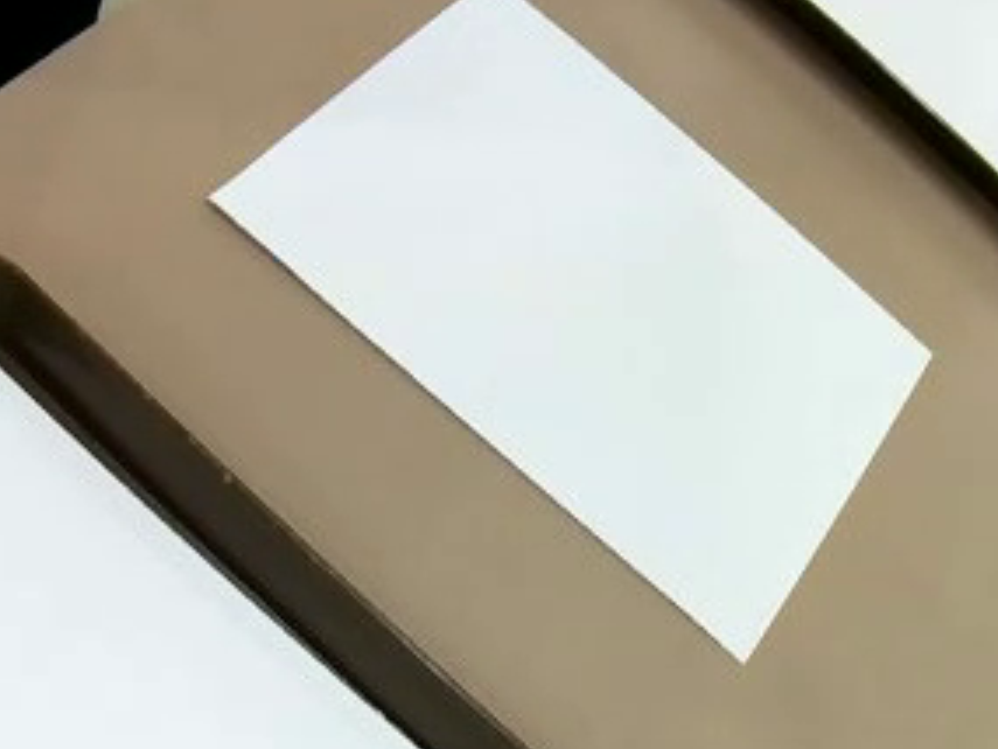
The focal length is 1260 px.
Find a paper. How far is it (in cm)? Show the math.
Pixel: (502, 215)
Opposite edges: (351, 85), (839, 506)
Span in the image = sqrt((839 - 351)^2 + (506 - 85)^2) = 645 px
Actual span ≈ 29.3 cm
Depth = focal length * actual span / span in the image = 1260 * 29.3 / 645 = 57.2 cm
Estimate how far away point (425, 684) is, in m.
0.45
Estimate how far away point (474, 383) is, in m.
0.52
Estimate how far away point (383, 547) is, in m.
0.48
